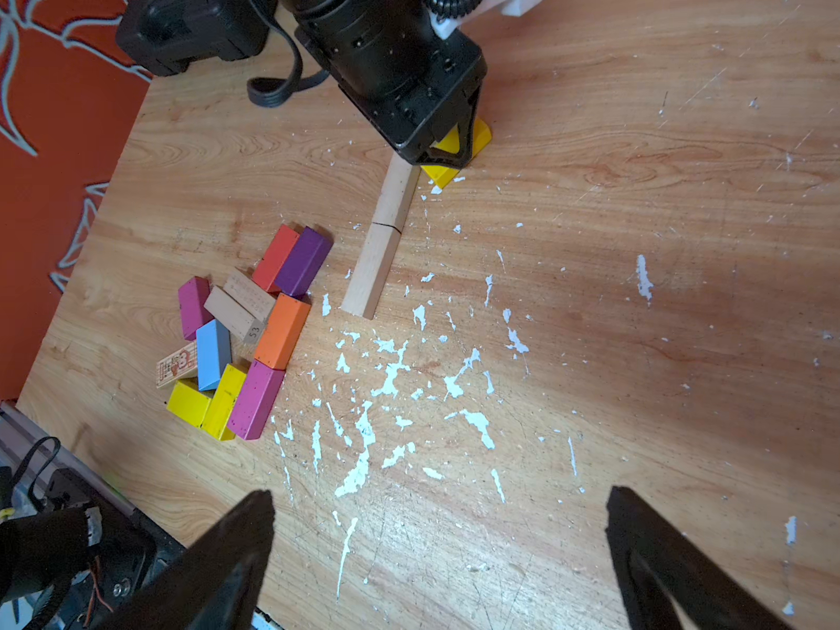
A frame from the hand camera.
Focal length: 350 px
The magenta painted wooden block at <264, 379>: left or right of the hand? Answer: left
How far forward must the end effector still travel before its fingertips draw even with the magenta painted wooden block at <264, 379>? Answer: 0.189 meters in the pointing direction.
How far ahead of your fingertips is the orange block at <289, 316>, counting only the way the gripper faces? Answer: 0.219 meters.
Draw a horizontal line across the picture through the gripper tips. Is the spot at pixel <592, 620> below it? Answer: Yes.
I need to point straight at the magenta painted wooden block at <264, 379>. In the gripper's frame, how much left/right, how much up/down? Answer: To line the gripper up with the magenta painted wooden block at <264, 379> in its own frame, it should move 0.158 meters left and 0.105 meters down.
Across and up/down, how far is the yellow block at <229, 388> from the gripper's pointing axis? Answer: In the gripper's own frame, pointing the fingers straight at the yellow block at <229, 388> calls for a shift of 0.197 meters left and 0.120 meters down.
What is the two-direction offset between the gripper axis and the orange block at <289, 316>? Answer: The alignment correction needed for the orange block at <289, 316> in the gripper frame is 0.140 meters left and 0.062 meters down.
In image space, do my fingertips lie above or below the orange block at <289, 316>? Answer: In the photo, the fingertips are below the orange block at <289, 316>.
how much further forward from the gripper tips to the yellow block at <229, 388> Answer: 0.196 meters forward.
